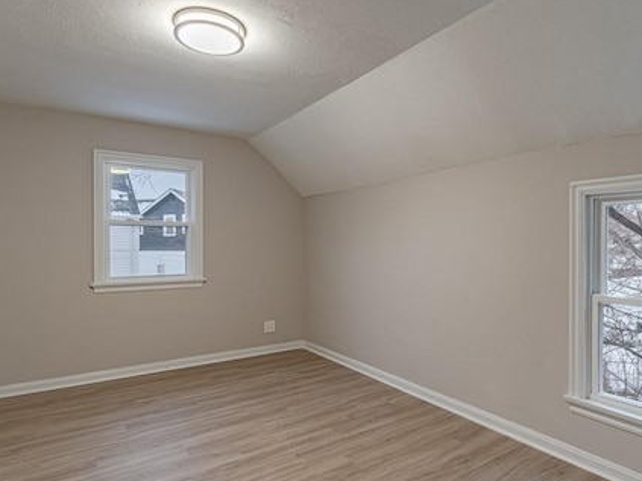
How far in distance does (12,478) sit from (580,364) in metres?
3.23

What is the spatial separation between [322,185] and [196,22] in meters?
2.55

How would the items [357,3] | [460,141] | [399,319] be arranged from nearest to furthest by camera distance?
1. [357,3]
2. [460,141]
3. [399,319]

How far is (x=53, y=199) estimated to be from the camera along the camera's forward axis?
151 inches

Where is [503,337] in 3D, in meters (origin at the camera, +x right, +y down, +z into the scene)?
(1.26, 0.67, 2.68)

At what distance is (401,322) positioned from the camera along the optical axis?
3580 mm

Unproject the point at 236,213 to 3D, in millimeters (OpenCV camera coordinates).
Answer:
(-909, -299, 4622)

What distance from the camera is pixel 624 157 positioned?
6.72 feet

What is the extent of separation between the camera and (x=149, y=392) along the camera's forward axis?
11.9ft

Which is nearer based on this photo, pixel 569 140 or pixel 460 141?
pixel 569 140

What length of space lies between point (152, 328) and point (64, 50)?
8.39 ft

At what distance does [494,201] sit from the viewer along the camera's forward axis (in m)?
2.73

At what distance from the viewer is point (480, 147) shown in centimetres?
271

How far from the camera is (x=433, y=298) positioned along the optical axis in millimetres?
3236

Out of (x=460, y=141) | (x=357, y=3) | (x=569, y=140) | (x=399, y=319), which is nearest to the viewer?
(x=357, y=3)

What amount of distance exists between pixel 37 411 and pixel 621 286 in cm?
414

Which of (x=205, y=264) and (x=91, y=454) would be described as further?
(x=205, y=264)

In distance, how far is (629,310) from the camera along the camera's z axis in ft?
7.07

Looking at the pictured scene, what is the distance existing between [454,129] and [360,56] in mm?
800

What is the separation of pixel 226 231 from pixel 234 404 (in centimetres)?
192

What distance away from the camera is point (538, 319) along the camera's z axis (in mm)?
2461

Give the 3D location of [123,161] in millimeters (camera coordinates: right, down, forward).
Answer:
(-1853, -751, 4108)
